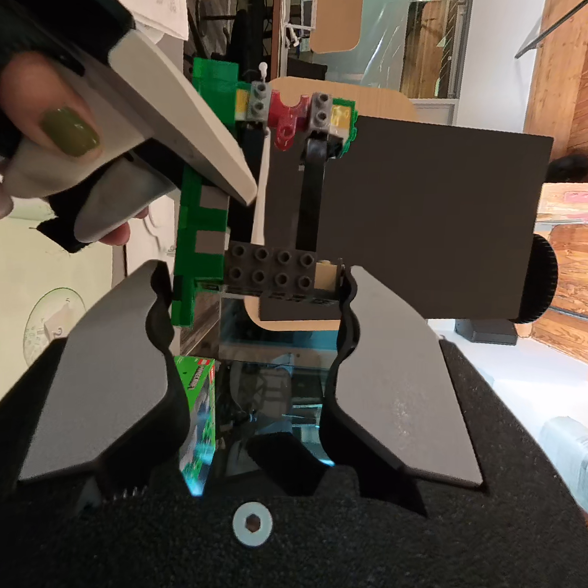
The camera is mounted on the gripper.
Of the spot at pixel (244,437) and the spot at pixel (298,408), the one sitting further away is the spot at pixel (298,408).
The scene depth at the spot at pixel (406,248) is 0.53 m.
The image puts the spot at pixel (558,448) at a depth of 2.64 m.
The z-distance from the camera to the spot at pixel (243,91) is 0.12 m.
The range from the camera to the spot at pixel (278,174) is 0.45 m.
